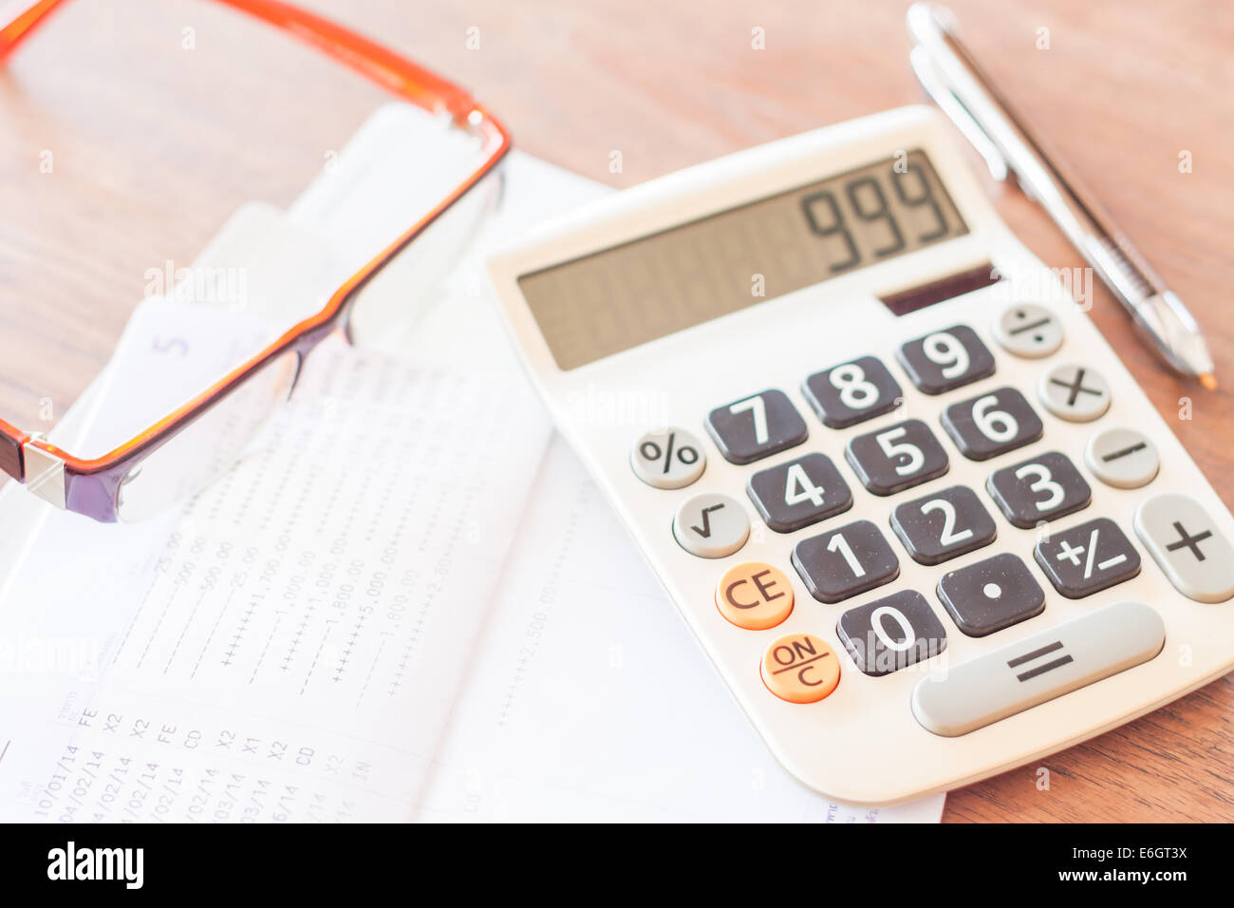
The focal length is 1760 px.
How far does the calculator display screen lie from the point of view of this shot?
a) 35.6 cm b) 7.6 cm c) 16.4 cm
a) 35.6 cm
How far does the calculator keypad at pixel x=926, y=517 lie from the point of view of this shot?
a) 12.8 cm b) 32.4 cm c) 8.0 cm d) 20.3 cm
b) 32.4 cm
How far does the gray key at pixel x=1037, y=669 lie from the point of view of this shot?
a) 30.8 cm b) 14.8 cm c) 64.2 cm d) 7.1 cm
a) 30.8 cm
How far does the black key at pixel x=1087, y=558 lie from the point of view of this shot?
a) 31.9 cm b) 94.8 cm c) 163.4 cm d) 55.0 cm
a) 31.9 cm
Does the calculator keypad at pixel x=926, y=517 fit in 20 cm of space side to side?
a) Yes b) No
a) Yes
